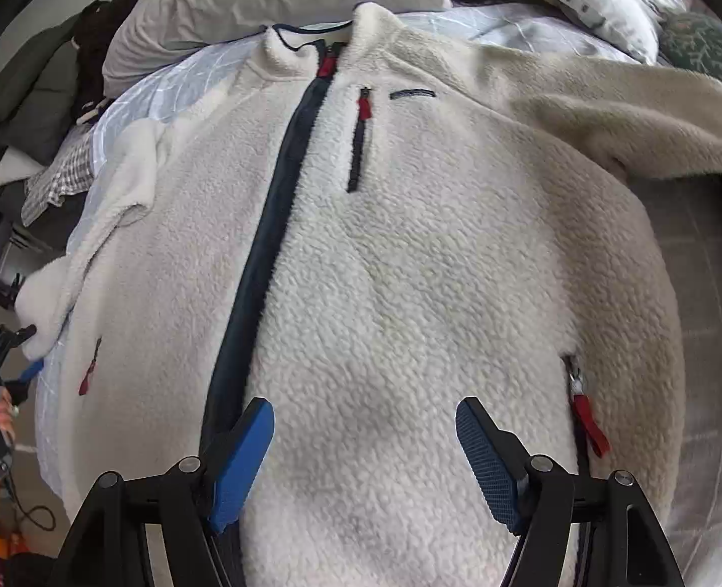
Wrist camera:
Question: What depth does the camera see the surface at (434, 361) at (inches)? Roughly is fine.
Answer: 6in, roughly.

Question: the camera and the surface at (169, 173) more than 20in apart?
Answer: nope

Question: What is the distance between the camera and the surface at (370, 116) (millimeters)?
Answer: It's about 252mm away.

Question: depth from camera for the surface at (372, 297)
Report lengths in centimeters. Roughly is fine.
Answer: Looks like 17cm.

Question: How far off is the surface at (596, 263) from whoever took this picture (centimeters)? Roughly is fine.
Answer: The camera is 14cm from the surface at (596, 263).

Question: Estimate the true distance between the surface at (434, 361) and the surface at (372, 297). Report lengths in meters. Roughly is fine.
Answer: Looks like 0.05m.

